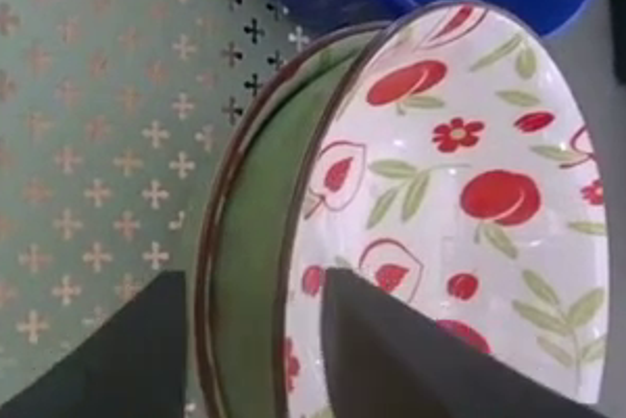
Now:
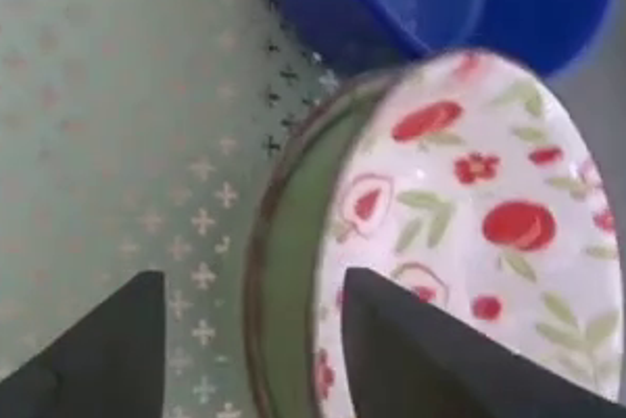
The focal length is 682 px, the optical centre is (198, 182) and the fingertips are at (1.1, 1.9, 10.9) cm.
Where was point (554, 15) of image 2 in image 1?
out of view
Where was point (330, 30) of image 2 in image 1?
out of view
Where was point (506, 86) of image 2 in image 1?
[498, 45]
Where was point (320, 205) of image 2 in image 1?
[289, 181]
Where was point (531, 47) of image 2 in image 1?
[523, 2]
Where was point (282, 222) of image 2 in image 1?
[243, 198]
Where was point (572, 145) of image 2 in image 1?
[565, 110]
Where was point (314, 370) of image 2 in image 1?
[281, 362]
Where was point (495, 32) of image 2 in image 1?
out of view
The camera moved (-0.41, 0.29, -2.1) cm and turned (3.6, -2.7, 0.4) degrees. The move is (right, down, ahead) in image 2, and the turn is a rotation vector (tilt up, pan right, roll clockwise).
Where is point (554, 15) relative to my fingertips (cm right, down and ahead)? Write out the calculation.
In image 1: out of view, so can't triangulate
Depth by eye ~ 22.5 cm
Right of the camera ~ 11.9 cm
Down from the camera ~ -5.6 cm
From the fingertips = (right, down, depth) - fingertips = (11.9, -5.6, 22.5) - (1.1, 1.9, 10.9) = (10.8, -7.5, 11.6) cm
Between the fingers? no
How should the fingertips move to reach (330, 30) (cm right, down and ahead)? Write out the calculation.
In image 1: out of view, so can't triangulate
Depth by eye ~ 20.3 cm
Right of the camera = (x - centre x) * depth / focal length = (330 - 198) * 20.3 / 682 = 3.9 cm
Down from the camera = (y - centre y) * depth / focal length = (30 - 182) * 20.3 / 682 = -4.5 cm
From the fingertips = (right, down, depth) - fingertips = (3.9, -4.5, 20.3) - (1.1, 1.9, 10.9) = (2.8, -6.4, 9.4) cm
Between the fingers? no
